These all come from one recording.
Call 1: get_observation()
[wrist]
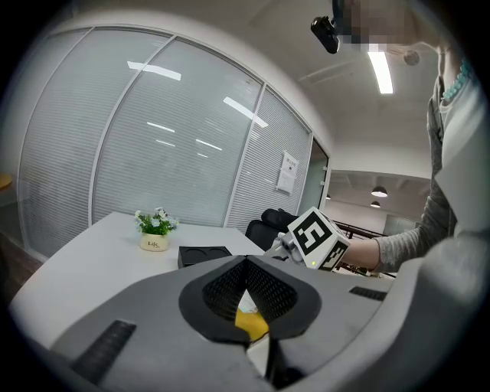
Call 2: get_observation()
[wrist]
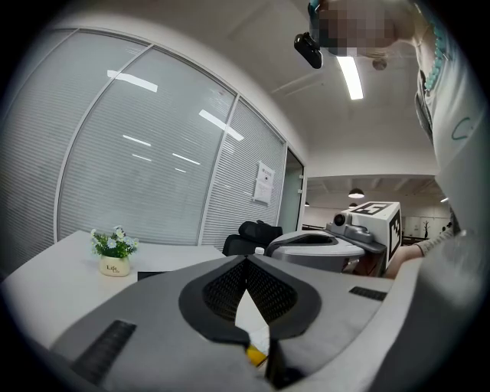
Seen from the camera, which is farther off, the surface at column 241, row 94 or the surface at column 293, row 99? Ranking the surface at column 241, row 94 and the surface at column 293, row 99 by depth, the farther comes out as the surface at column 293, row 99.
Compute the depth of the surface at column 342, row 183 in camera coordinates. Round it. Measured from the camera, the surface at column 342, row 183 is 331 centimetres away.
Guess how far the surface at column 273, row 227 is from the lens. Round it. The surface at column 273, row 227 is at a depth of 89 centimetres.
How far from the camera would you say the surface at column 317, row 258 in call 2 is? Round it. The camera depth at the surface at column 317, row 258 in call 2 is 9 centimetres.
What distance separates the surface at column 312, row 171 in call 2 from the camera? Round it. The surface at column 312, row 171 in call 2 is at a depth of 246 centimetres.
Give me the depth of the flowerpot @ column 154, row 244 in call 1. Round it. The distance between the camera and the flowerpot @ column 154, row 244 in call 1 comes out to 40 centimetres.
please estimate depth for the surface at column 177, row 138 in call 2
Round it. The surface at column 177, row 138 in call 2 has a depth from the camera of 77 centimetres.
